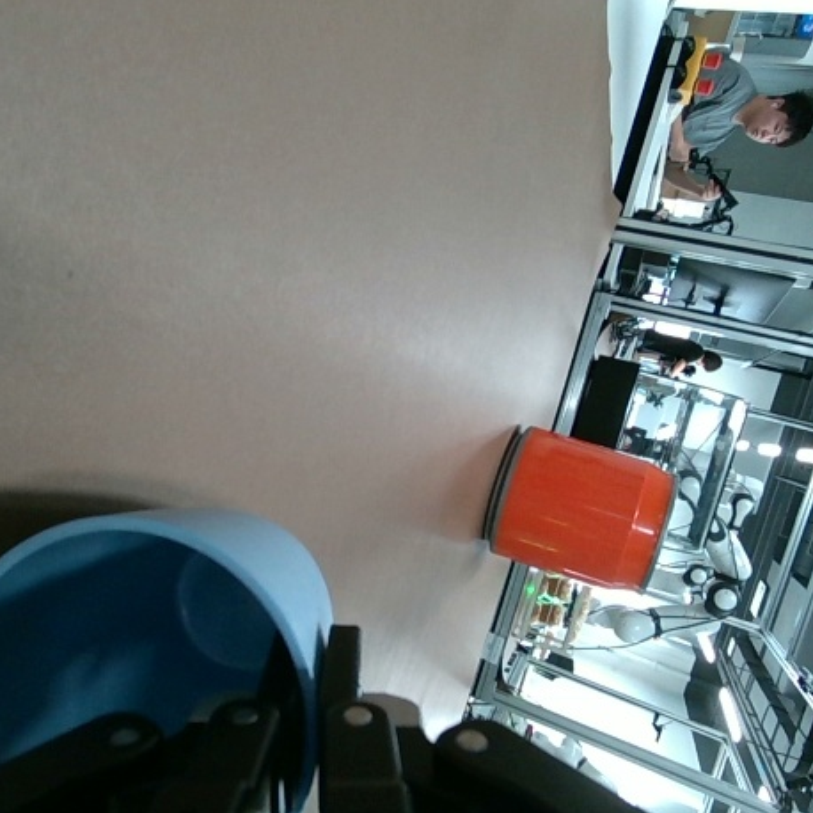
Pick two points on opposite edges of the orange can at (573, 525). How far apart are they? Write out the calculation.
Real size ≈ 17.0 cm
Edges: (559, 573), (597, 444)
Size in pixels = sqrt((597 - 559)^2 + (573 - 444)^2) = 134 px
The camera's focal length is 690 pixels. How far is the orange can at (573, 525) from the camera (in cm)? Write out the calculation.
Depth = focal length * real size / size in pixels = 690 * 17.0 / 134 = 87.5 cm
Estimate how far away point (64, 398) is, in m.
0.165
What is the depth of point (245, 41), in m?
0.190
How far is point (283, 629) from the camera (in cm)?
13.3
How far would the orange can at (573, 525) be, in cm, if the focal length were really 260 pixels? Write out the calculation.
Depth = focal length * real size / size in pixels = 260 * 17.0 / 134 = 33.0 cm
